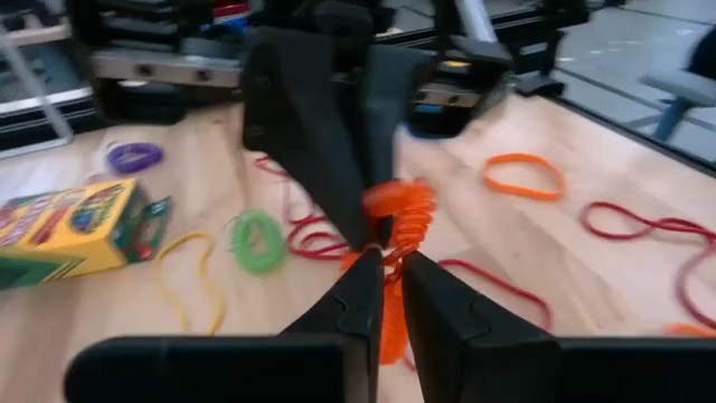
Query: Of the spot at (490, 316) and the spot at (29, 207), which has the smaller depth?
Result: Looks like the spot at (490, 316).
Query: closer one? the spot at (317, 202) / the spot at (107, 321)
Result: The spot at (317, 202) is nearer.
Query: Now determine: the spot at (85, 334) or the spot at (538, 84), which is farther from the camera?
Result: The spot at (538, 84), by depth.
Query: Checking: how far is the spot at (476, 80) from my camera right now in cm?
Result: I'd estimate 17.9 cm.
